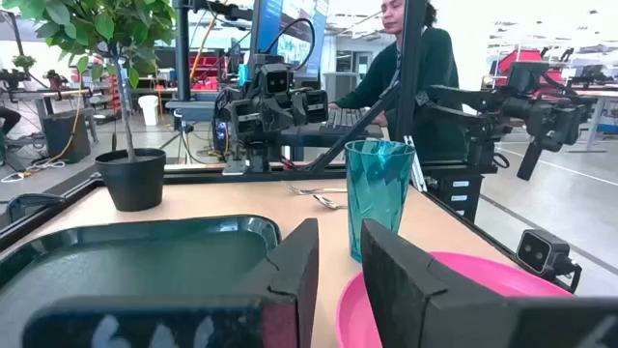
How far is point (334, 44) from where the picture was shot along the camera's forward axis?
4.846 metres

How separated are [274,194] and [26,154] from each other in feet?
17.019

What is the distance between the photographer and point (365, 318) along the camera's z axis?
13.13 inches

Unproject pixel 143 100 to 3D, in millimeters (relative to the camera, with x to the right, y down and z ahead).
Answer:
(-2574, -1186, 4758)

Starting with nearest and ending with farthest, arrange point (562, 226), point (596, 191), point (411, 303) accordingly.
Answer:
point (411, 303), point (562, 226), point (596, 191)

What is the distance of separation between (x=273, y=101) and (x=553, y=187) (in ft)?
14.399

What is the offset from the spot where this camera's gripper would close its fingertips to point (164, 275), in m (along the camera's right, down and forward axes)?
(-0.206, 0.112, 0.305)

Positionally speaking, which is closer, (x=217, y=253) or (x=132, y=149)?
(x=217, y=253)

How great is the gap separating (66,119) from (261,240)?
204.19 inches

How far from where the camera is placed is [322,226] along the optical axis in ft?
1.861

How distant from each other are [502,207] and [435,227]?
322.5 cm

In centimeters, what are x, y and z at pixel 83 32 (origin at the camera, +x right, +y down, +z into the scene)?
(-36.3, -23.1, 49.4)

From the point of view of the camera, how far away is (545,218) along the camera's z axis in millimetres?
2970

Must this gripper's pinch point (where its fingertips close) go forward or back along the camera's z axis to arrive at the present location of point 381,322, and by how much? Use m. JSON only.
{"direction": "back", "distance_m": 0.026}

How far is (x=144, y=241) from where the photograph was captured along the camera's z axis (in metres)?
0.502

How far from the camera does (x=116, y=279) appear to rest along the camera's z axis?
1.335 feet

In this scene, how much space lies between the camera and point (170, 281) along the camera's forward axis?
403mm

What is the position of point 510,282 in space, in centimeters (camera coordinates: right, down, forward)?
(23.7, 12.5, 37.0)

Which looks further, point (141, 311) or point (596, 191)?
point (596, 191)

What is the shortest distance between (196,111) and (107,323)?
1442mm

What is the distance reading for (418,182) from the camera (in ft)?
2.500

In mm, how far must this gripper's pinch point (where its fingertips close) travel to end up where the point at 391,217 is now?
301

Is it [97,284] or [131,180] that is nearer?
[97,284]

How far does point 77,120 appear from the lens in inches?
176.69

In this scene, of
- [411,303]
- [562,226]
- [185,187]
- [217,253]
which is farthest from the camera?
[562,226]

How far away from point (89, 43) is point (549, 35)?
229.53 inches

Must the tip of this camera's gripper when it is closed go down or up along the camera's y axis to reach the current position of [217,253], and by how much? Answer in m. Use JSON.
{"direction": "down", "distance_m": 0.094}
